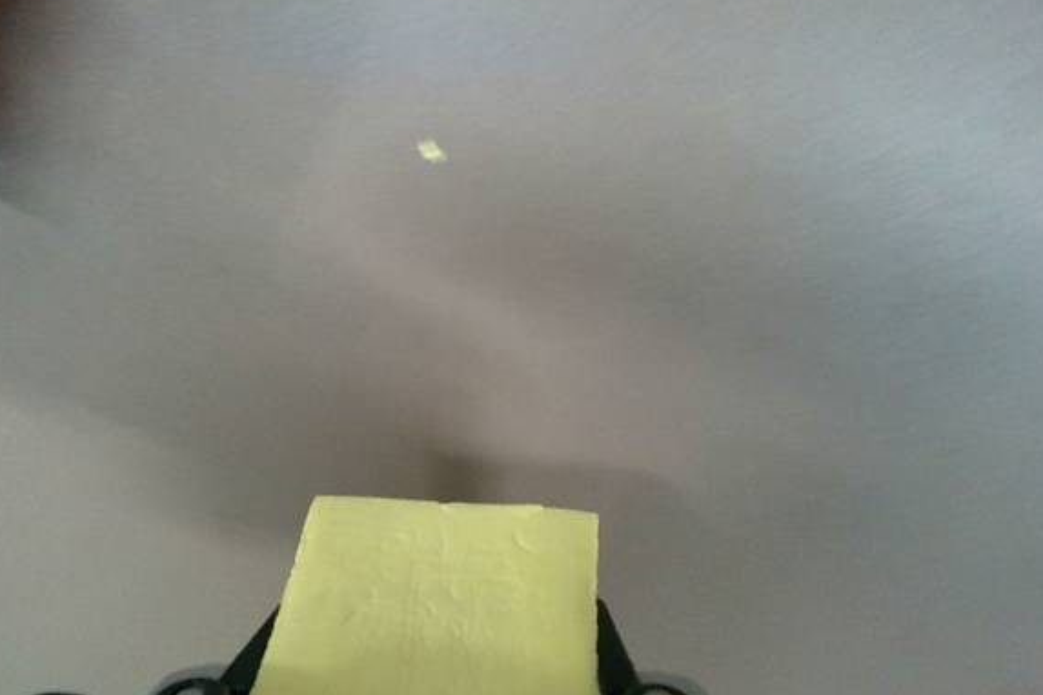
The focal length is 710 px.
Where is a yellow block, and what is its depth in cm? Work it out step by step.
Location: (432, 641)
Edge pixels: (276, 623), (594, 642)
Size in the image = √((594 - 276)² + (642 - 623)²) = 319 px
Physical size ≈ 5.8 cm
Distance = focal length · physical size / size in the image = 710 · 5.8 / 319 = 12.9 cm
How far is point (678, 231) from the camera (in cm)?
17.0
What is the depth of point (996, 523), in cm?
19.9
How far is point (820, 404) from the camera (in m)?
0.187
